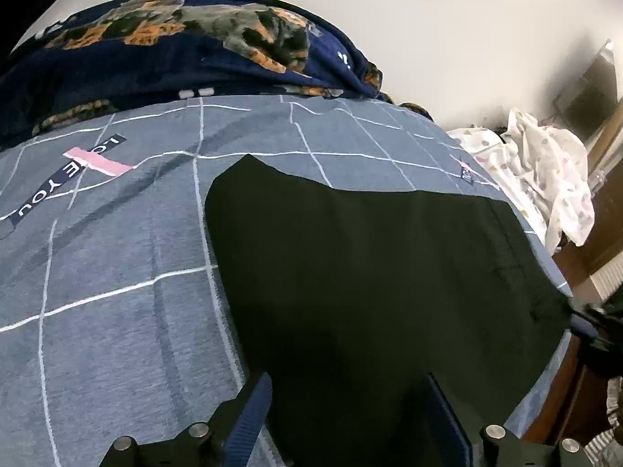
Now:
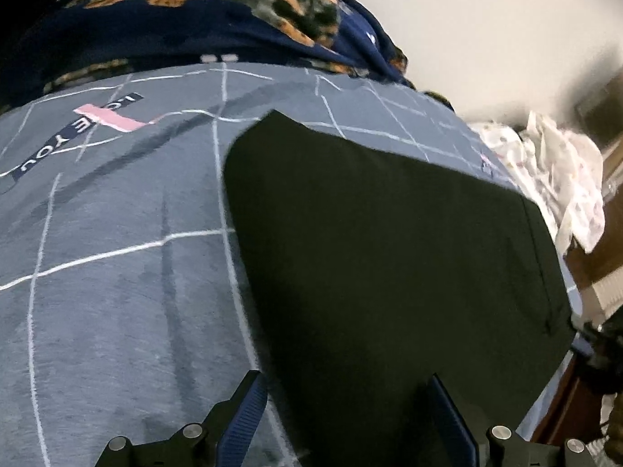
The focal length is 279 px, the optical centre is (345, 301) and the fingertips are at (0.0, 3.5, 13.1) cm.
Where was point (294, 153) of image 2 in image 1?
[266, 190]
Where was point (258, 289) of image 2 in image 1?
[240, 320]
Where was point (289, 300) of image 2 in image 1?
[267, 329]
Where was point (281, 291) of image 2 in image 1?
[259, 321]
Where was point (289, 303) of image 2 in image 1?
[267, 331]
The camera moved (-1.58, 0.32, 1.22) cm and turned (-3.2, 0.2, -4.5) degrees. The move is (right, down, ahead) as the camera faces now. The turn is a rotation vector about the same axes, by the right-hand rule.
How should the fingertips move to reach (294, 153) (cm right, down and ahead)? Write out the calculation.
Same point in image 1: (266, 190)
Lens distortion: too large to triangulate
Depth by eye ≈ 15.5 cm
Right of the camera ≈ -3.1 cm
Down from the camera ≈ -9.3 cm
From the fingertips = (right, down, depth) - fingertips = (-3.1, -9.3, 15.5) - (0.0, 3.5, 13.1) = (-3.1, -12.8, 2.4) cm
Between the fingers? no
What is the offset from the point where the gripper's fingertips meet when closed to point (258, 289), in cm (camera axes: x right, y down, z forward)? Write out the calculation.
Same point in image 1: (240, 320)
Lens distortion: too large to triangulate
Depth by eye ≈ 13.1 cm
Right of the camera = (x - centre x) · depth / focal length = (258 - 345) · 13.1 / 279 = -4.1 cm
Down from the camera = (y - centre y) · depth / focal length = (289 - 301) · 13.1 / 279 = -0.6 cm
From the fingertips = (right, down, depth) - fingertips = (-4.1, -0.6, 13.1) - (0.0, 3.5, 13.1) = (-4.1, -4.1, 0.0) cm
Between the fingers? no
